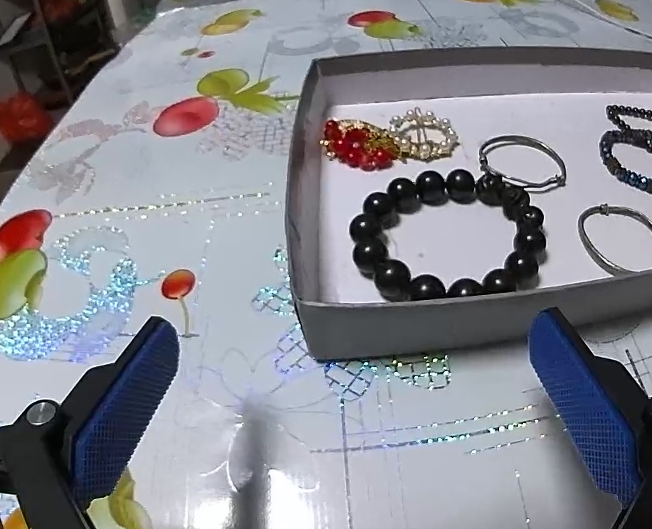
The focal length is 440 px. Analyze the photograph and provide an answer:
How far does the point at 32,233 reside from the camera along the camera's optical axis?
0.230m

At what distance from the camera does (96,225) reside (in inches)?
9.04

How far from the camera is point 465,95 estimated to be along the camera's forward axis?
0.269m

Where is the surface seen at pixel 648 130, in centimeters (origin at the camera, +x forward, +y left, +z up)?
(21.3, -20.4, 7.7)

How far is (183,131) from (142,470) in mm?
225

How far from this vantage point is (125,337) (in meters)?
0.178

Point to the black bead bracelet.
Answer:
(448, 235)

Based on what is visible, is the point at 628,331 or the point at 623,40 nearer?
the point at 628,331

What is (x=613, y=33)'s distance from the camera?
35.4 centimetres

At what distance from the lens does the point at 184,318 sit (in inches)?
7.19

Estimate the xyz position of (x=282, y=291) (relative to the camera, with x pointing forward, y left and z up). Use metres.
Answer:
(0.187, 0.018, -0.012)

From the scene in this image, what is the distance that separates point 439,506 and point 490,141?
19.2 cm

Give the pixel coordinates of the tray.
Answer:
[562, 303]

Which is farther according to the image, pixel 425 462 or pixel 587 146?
pixel 587 146

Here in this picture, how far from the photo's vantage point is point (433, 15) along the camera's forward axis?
15.58 inches

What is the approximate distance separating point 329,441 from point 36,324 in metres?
0.154

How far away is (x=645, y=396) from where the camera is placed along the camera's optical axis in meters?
0.070

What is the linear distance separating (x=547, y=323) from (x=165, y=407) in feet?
0.446
